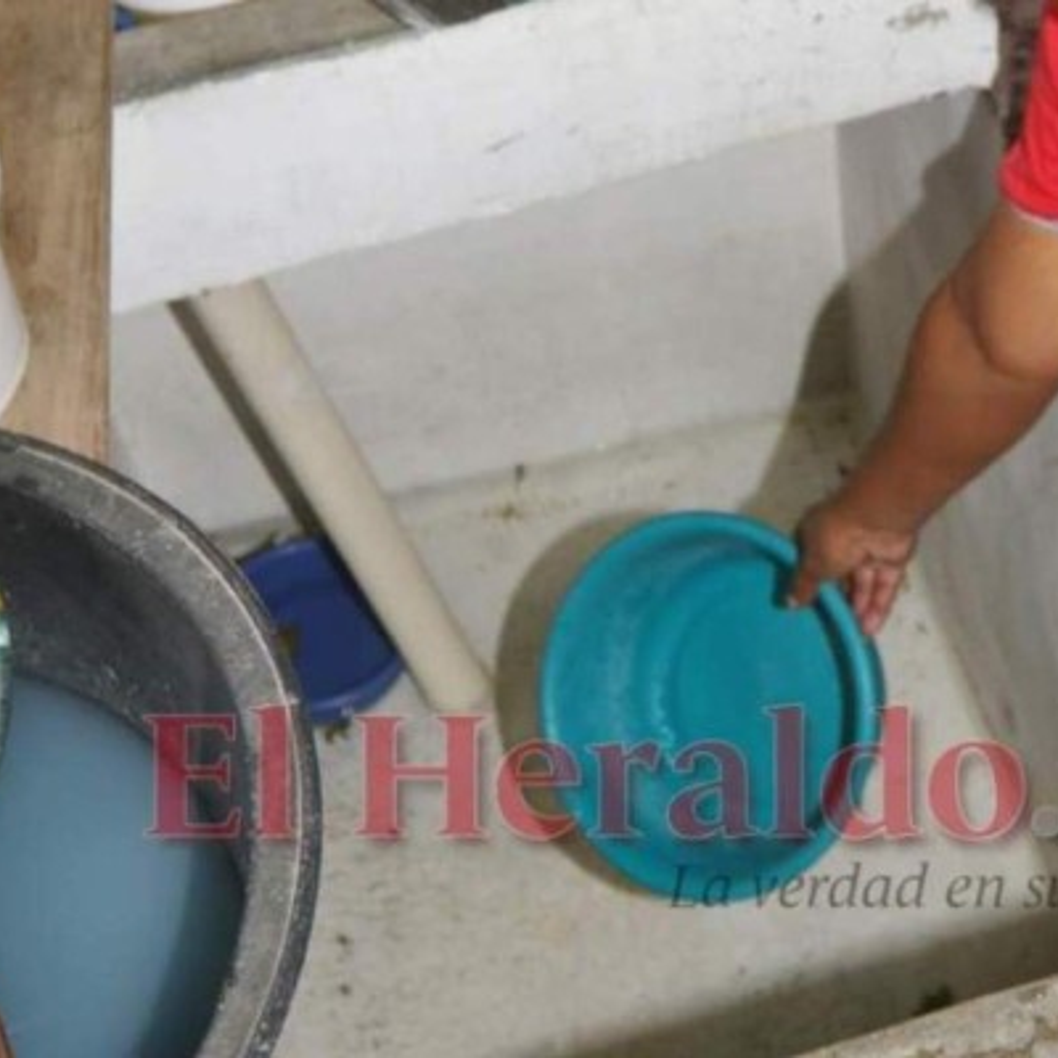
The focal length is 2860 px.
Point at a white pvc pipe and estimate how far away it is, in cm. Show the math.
Location: (339, 488)
Edge pixels: (218, 292), (472, 704)
Apparent span = √((472 - 218)² + (704 - 292)²) = 484 px
Physical span ≈ 46.0 cm
Distance = focal length · physical span / apparent span = 2860 · 46.0 / 484 = 271.8 cm
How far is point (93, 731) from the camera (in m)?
2.031
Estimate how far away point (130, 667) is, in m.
1.984
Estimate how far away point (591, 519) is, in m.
3.138
